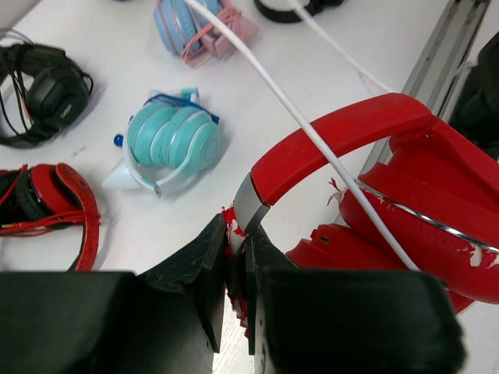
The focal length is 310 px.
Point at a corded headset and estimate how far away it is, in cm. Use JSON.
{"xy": [56, 97], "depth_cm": 43.9}
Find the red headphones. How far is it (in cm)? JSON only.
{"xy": [433, 195], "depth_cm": 12.2}
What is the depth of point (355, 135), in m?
0.107
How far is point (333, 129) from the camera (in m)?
0.110
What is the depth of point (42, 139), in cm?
46.0
